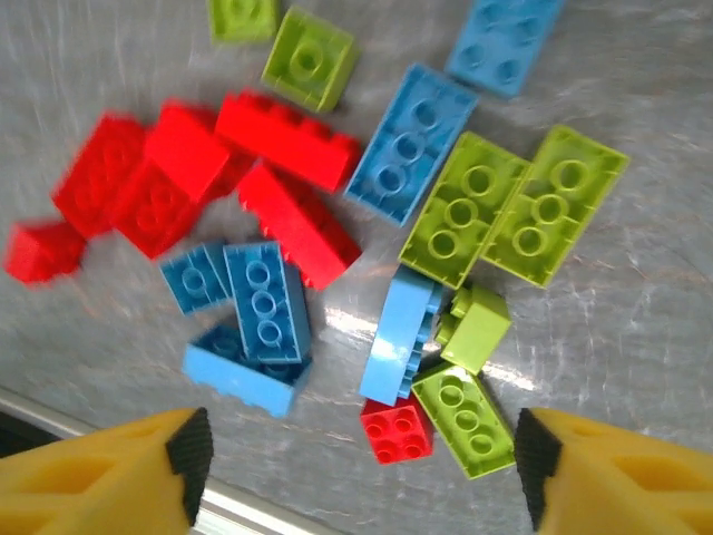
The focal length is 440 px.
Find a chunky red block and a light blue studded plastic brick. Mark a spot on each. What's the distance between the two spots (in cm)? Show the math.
Chunky red block: at (399, 429), depth ≈ 22.8 cm
Light blue studded plastic brick: at (269, 292), depth ≈ 22.5 cm
Gap across the image ≈ 9.9 cm
Depth gap = 22.8 − 22.5 = 0.3 cm
Distance = √(gap across the image² + depth gap²) = √(9.9² + 0.3²) = 9.9 cm
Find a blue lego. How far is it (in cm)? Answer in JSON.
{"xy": [504, 33], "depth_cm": 17.6}
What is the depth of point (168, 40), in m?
0.227
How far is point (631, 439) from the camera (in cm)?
7.4
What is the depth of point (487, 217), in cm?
19.6
